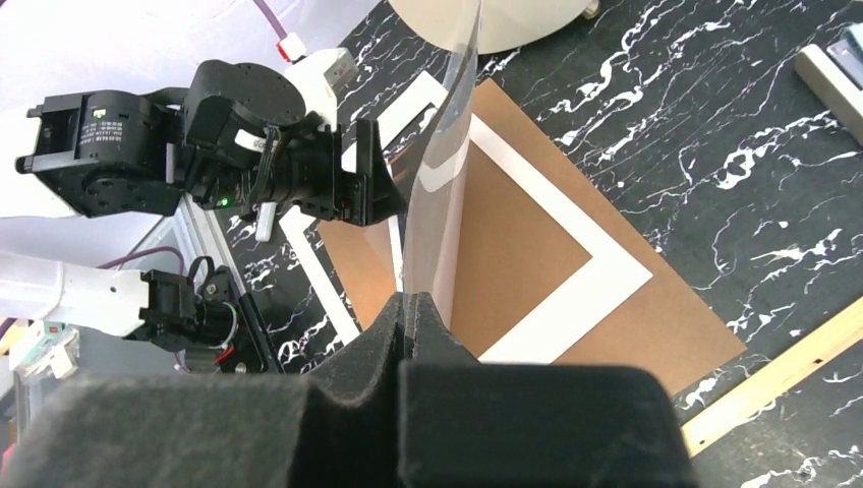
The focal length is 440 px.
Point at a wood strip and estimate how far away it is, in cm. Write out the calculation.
Position in the image: (837, 334)
Edges: (767, 364), (786, 390)
Size in pixels = √((786 - 767)² + (390 - 364)²) = 32 px
Real size ≈ 2.5 cm
Distance = focal length × real size / size in pixels = 440 × 2.5 / 32 = 34.4 cm
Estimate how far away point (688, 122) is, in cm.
42.7
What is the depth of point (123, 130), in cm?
28.9
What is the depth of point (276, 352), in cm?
58.1
